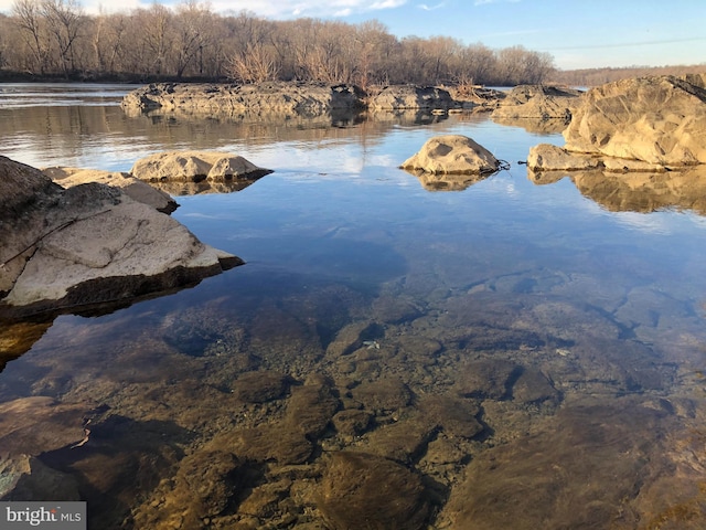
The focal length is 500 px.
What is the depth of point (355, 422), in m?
3.55
